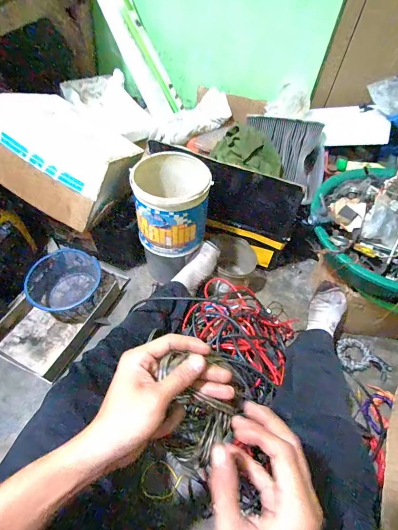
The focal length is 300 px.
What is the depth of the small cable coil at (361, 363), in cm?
80.2
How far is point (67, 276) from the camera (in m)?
0.792
